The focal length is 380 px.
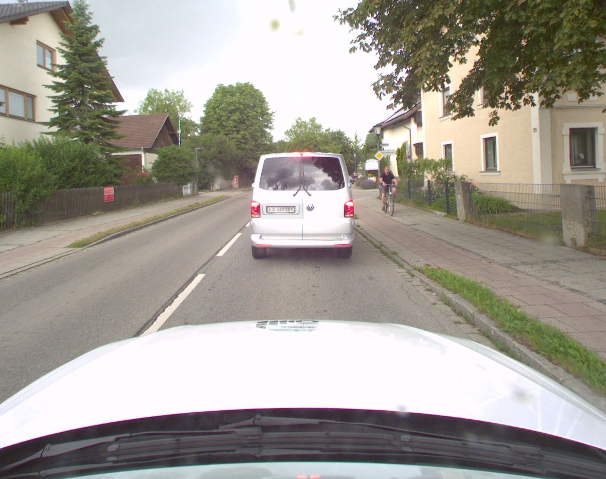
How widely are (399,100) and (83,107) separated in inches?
592

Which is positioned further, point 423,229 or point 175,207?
point 175,207

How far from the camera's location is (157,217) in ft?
43.8

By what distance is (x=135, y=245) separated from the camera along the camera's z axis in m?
8.74

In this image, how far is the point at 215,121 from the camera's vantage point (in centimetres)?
4810

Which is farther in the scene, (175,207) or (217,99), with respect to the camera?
(217,99)

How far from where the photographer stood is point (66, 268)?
21.6 ft

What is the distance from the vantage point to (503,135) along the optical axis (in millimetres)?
14779

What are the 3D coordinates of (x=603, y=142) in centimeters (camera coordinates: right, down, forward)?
(997, -323, 1306)

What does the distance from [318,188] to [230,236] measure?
13.8 ft

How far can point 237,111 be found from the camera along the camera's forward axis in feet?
160

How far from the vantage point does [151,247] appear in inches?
334

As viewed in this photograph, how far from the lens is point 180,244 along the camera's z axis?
8.82 metres

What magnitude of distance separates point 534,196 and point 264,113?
142 feet

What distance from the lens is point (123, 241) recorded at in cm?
946

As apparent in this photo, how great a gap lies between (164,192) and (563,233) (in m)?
20.5

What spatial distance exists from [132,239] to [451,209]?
9784mm

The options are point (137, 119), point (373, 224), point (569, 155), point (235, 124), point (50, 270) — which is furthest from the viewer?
point (235, 124)

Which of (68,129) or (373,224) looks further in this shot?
(68,129)

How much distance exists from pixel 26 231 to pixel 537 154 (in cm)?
1598

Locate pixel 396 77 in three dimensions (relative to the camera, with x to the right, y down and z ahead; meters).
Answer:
(1.84, -3.18, 7.36)

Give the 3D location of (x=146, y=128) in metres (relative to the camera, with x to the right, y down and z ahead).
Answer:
(-17.64, -12.12, 40.61)

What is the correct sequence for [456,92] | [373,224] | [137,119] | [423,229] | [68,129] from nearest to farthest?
1. [456,92]
2. [423,229]
3. [373,224]
4. [68,129]
5. [137,119]
